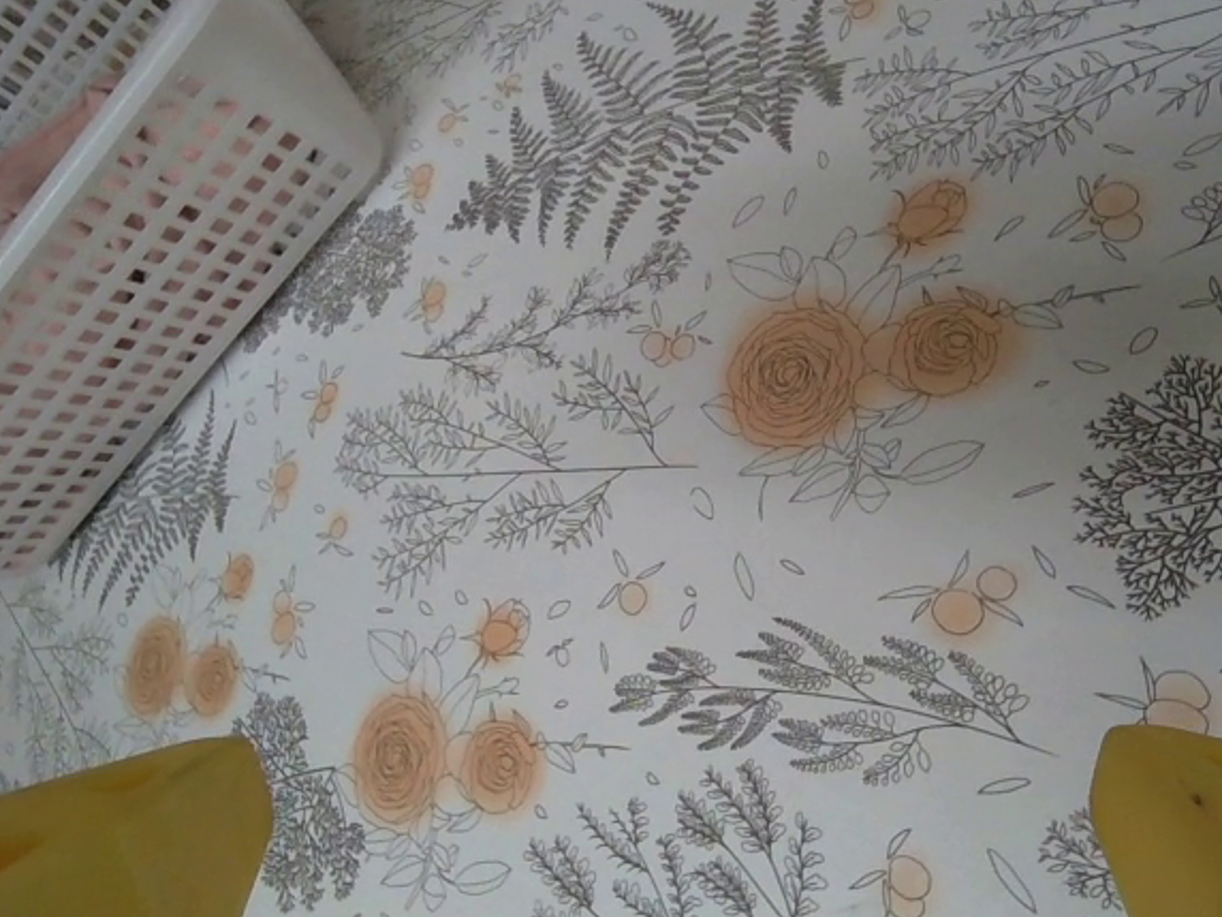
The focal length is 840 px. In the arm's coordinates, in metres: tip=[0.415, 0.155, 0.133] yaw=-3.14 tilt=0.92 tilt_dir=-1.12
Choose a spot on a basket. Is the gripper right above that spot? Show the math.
Basket: at (229, 144)
Where the gripper would land: (929, 763)
Offset right in the image ~ -0.199 m
Offset up in the image ~ 0.206 m
Image right, in the arm's axes = (cos(yaw), sin(yaw)) = (cos(-3.14), sin(-3.14)) = (-1.000, -0.002)
Image up, in the arm's axes = (-sin(yaw), cos(yaw)) = (0.002, -1.000)
Move = offset right * image right + offset up * image up = -0.199 * (-1.000, -0.002) + 0.206 * (0.002, -1.000) = (0.199, -0.206) m
Target = tip + move = (0.415, 0.155) + (0.199, -0.206) = (0.614, -0.051) m
Distance to move = sqrt(0.199**2 + (-0.206)**2) = 0.286 m
Lined up (within 0.02 m)? 0.286 >= 0.02, so no
